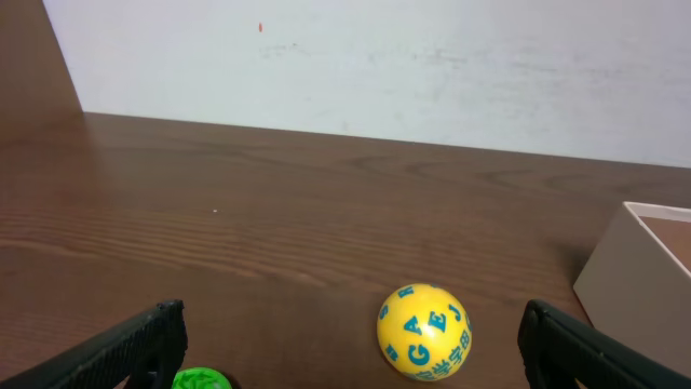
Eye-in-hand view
(1) Length of the straight line joining the pale wall near (378, 65) and the surface at (537, 336)?
Solution: About 50.6 centimeters, straight-line.
(2) Length of the straight line joining the surface at (500, 277) and the surface at (567, 35)?
Solution: About 37.4 centimeters, straight-line.
(3) Length of the straight line joining the surface at (622, 372) and the surface at (652, 208)?
Solution: About 28.9 centimeters, straight-line.
(4) Length of the straight line joining the surface at (498, 86) and the surface at (394, 160)?
Solution: About 19.6 centimeters, straight-line.
